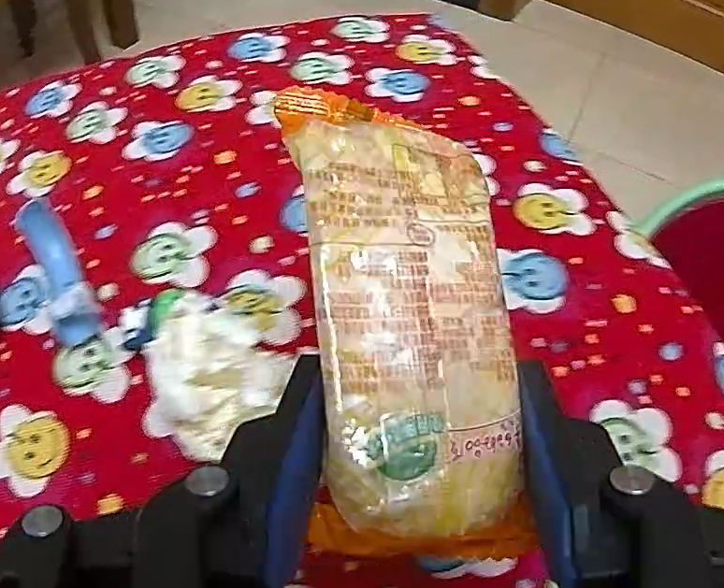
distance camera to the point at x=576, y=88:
1.326 m
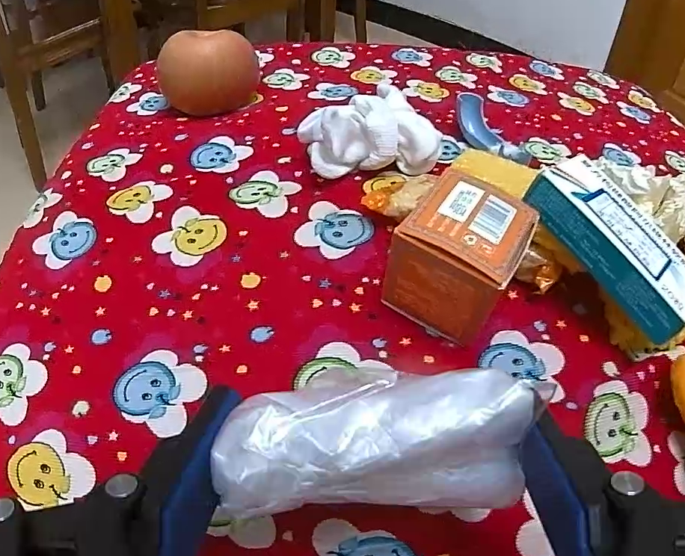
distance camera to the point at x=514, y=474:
0.094 m
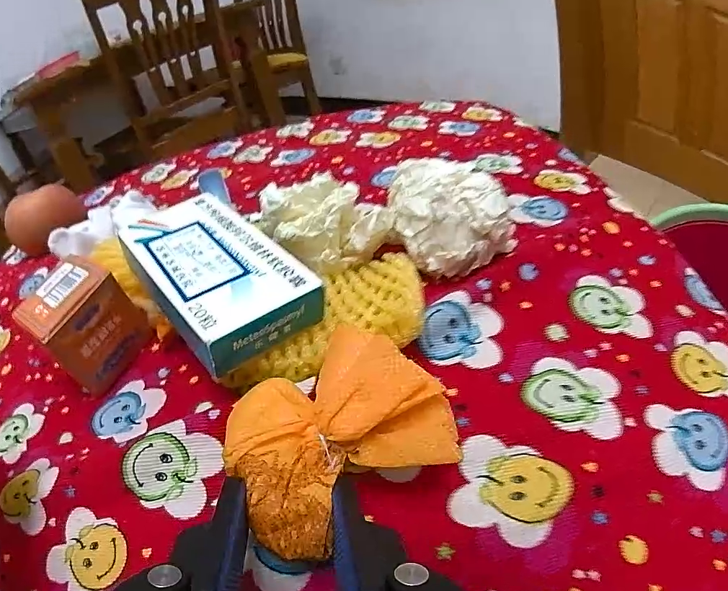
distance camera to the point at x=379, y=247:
0.205 m
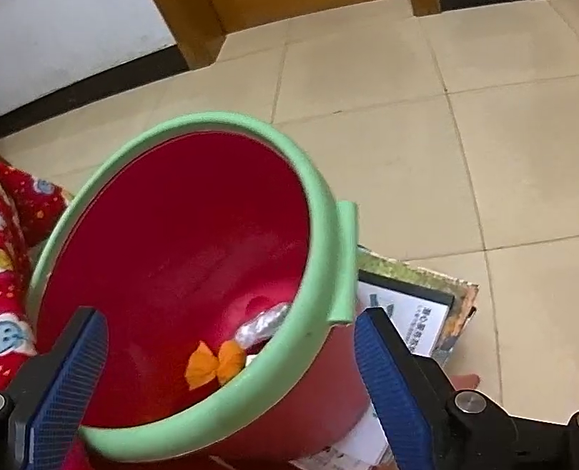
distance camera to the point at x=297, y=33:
1.537 m
